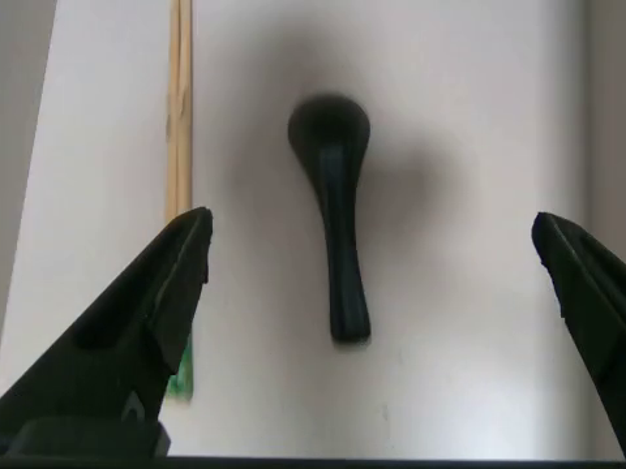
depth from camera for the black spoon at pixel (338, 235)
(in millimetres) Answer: Maybe 238 mm.
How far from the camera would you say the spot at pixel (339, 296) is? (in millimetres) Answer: I'd estimate 238 mm.
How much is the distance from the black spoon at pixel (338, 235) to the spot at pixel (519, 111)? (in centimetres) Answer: It comes to 12.7 cm.
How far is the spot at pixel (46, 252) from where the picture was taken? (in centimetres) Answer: Maybe 25.8 cm.
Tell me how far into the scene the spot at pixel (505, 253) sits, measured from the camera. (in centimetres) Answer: The depth is 24.2 cm.
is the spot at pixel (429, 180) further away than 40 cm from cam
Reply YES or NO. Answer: NO.
